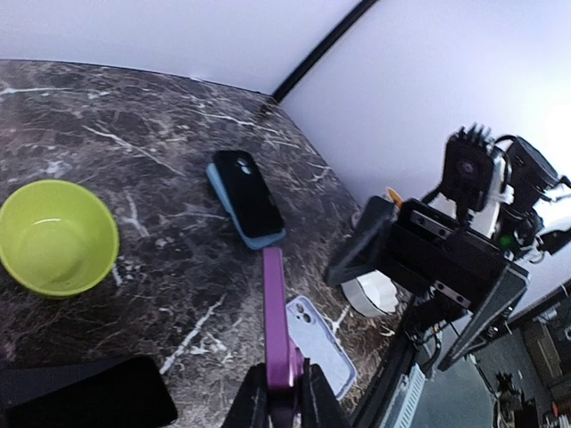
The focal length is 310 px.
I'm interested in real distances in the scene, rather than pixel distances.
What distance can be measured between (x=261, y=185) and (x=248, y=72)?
0.465 metres

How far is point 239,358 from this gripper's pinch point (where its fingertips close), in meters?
0.252

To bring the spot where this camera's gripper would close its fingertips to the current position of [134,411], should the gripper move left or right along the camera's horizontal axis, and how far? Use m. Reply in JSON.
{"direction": "left", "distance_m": 0.123}

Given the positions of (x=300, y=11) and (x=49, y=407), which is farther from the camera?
(x=300, y=11)

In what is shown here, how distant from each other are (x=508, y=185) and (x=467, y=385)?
73.0 centimetres

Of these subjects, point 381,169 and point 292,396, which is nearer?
point 292,396

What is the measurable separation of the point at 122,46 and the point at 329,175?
23.57 inches

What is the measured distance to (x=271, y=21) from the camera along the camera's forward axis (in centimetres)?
66.0

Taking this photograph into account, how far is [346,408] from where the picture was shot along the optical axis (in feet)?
1.183

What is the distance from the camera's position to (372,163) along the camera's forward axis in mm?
864

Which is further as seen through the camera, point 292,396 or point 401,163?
point 401,163

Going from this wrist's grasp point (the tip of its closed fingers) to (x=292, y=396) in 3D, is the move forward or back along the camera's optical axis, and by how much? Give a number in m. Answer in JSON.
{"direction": "back", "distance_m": 0.021}

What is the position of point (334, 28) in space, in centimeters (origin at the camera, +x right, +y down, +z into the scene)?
(17.3, -57.8, 81.4)

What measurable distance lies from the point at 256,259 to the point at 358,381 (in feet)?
0.808

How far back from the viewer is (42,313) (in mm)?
203

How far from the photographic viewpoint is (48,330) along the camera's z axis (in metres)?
0.200

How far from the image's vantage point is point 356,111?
0.864m

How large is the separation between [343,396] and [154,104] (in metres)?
0.561

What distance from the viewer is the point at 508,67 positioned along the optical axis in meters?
0.594

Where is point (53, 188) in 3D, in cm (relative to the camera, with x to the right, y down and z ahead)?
(-20.9, -2.5, 23.2)

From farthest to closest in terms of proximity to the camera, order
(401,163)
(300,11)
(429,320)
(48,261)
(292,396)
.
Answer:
(401,163) → (300,11) → (429,320) → (48,261) → (292,396)

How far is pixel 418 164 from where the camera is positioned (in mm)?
789

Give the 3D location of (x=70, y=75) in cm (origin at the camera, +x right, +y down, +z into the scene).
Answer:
(-33.7, -22.7, 38.3)

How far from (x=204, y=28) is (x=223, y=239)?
467 mm

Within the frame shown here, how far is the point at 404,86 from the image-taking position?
0.771 metres

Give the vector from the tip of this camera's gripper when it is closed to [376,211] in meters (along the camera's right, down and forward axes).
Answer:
(0.074, -0.057, 0.136)

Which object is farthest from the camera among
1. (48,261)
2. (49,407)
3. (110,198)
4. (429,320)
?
(429,320)
